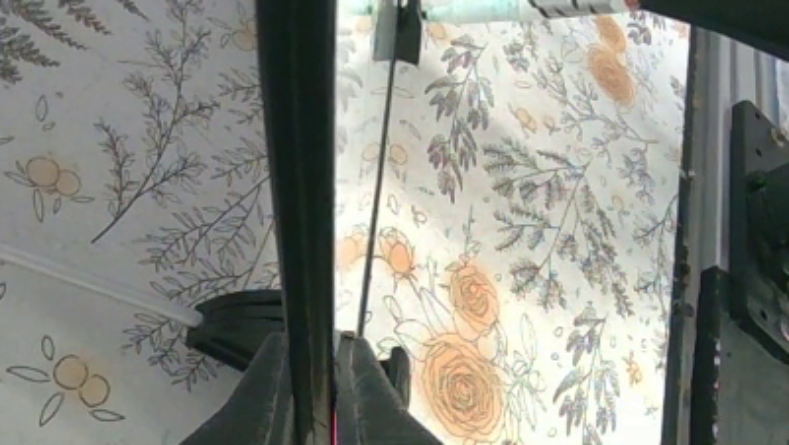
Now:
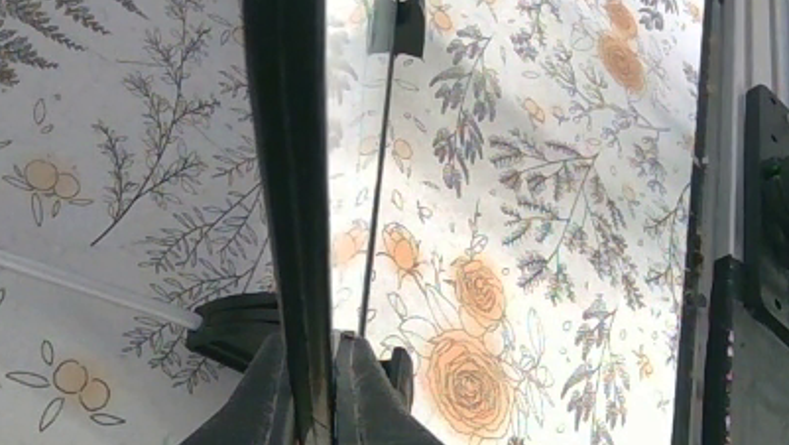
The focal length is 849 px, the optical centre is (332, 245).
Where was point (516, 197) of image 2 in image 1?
[509, 205]
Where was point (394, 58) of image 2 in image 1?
[394, 65]
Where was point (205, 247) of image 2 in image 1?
[204, 246]
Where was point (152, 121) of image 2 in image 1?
[152, 120]
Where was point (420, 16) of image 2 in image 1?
[416, 25]
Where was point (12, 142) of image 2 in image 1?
[14, 138]
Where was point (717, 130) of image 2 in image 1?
[703, 143]
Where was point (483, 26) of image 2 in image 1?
[476, 36]
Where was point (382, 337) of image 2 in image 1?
[378, 339]
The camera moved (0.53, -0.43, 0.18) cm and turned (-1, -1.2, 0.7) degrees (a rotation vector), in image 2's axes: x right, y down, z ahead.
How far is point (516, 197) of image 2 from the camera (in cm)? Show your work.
Same point in image 1: (509, 205)
Lens distortion: small
Corrected for the turn = (509, 205) rotated by (1, 1.2, -0.7) degrees = (527, 188)
Shift in x = 527 - 516 = 11 px
Pixels from centre = 527 - 332 = 195 px
Depth = (focal length * move right - pixels from centre * move ahead) / shift = (849 * 0.53 - 195 * 0.18) / 11 = (449.97 - 35.1) / 11 = 414.87 / 11 = 37.7 cm
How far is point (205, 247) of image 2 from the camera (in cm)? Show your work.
Same point in image 1: (204, 246)
Lens distortion: small
Corrected for the turn = (204, 246) rotated by (1, 1.2, -0.7) degrees = (222, 233)
Shift in x = 222 - 205 = 17 px
Pixels from centre = 222 - 332 = -110 px
Depth = (focal length * move right - pixels from centre * move ahead) / shift = (849 * 0.53 - (-110) * 0.18) / 17 = (449.97 - (-19.8)) / 17 = 469.77 / 17 = 27.6 cm
